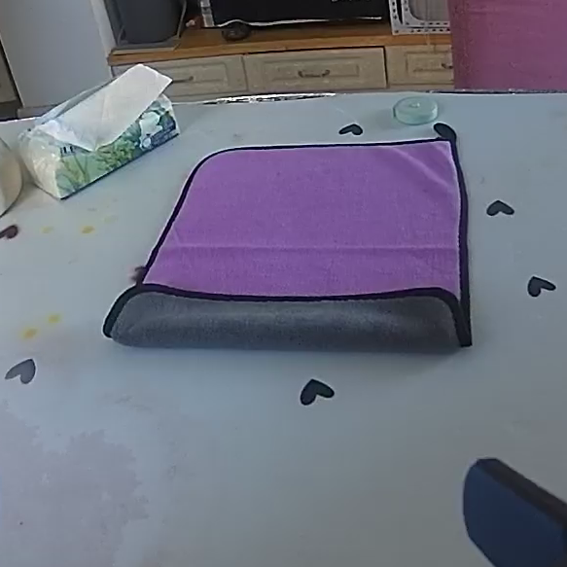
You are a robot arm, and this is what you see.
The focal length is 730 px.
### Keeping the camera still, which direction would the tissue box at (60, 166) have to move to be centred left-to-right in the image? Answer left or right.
Right.

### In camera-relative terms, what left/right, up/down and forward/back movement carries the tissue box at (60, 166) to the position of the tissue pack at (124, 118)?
67 millimeters right, then 60 millimeters up, then 28 millimeters forward.

